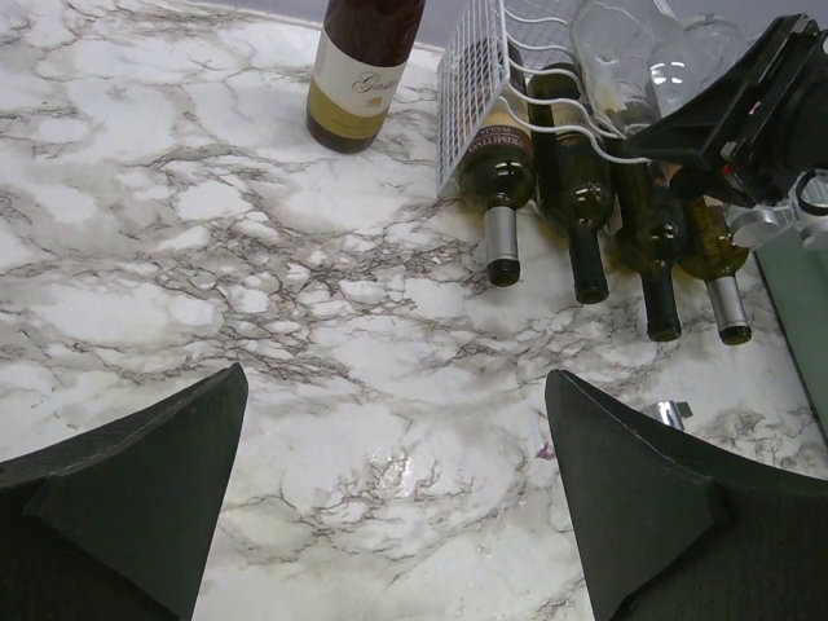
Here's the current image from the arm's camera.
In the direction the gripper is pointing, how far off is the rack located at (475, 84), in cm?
37.7 cm in the pointing direction.
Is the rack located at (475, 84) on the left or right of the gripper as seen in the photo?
The answer is right.
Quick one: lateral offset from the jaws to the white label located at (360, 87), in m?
It comes to 0.042 m left.
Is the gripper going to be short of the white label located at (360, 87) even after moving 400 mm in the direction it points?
no
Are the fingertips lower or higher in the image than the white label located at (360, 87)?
In the image, the fingertips appear lower than the white label located at (360, 87).
